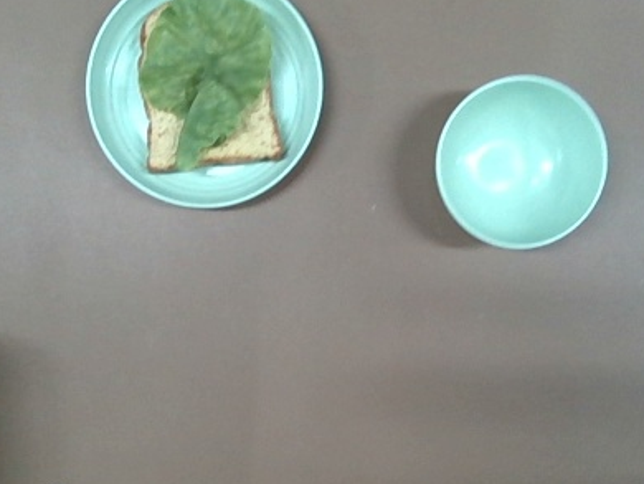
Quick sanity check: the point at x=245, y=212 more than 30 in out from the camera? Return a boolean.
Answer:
false
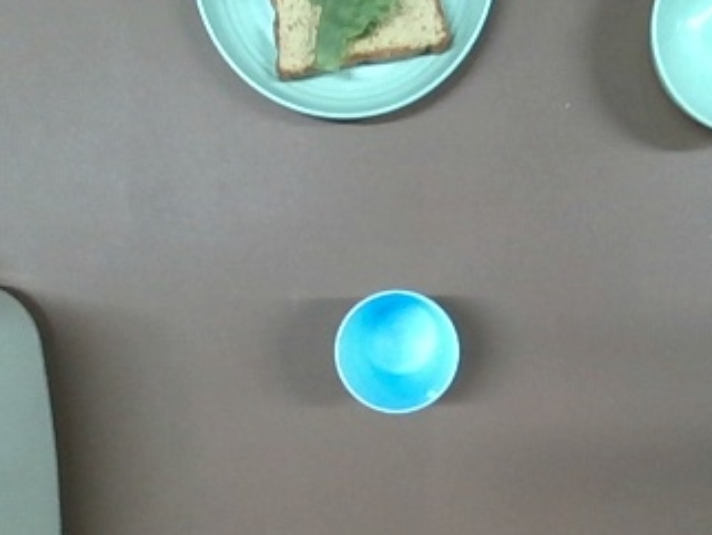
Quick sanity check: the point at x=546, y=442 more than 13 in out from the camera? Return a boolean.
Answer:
true
